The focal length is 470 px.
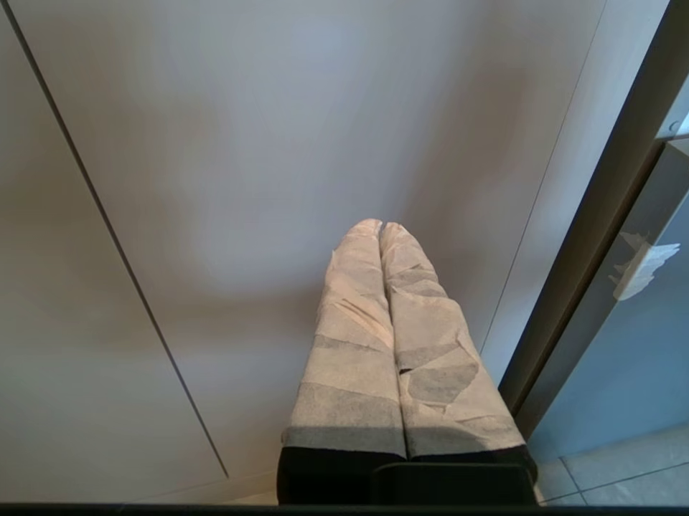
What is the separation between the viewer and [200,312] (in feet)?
1.71

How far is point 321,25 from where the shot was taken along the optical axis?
346 mm

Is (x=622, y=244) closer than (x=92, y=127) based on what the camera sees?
No

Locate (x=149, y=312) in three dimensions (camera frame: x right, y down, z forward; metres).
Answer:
(-0.212, 0.060, 0.505)

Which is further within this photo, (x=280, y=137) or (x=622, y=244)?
(x=622, y=244)

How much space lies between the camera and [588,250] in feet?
2.03

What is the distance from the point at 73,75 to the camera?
1.064 ft

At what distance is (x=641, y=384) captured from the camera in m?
0.81

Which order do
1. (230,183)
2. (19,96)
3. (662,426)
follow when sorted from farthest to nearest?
(662,426) > (230,183) > (19,96)

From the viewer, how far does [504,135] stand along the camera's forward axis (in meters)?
0.46

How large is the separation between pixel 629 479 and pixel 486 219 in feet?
2.69

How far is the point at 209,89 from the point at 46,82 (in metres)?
0.11

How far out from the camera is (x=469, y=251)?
571 mm

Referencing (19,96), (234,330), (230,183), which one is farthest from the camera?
(234,330)

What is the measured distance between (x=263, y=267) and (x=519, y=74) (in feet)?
1.01

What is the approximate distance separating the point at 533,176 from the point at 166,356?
469mm

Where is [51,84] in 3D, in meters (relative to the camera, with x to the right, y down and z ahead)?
(-0.205, -0.121, 0.324)

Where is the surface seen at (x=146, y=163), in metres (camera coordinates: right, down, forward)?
(-0.163, -0.078, 0.383)

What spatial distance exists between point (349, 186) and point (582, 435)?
795 mm

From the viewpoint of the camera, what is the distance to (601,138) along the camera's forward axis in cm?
50.0

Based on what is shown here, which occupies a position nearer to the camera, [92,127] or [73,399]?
[92,127]

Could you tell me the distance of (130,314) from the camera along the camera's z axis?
0.49 metres

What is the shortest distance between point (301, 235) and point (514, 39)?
26.0 centimetres
